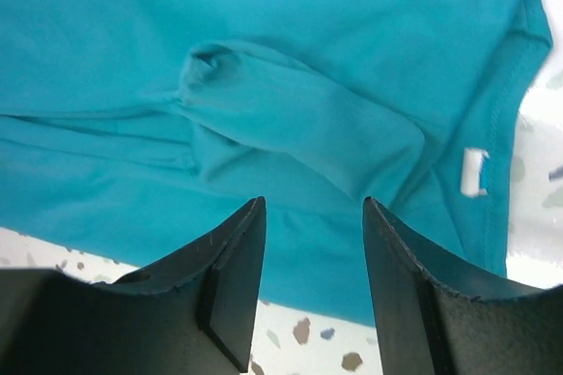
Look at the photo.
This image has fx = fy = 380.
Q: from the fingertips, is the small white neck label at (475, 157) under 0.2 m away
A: Yes.
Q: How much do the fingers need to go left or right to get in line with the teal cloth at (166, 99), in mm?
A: 100 mm left.
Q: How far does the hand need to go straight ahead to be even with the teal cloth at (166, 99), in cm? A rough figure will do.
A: Around 11 cm forward.
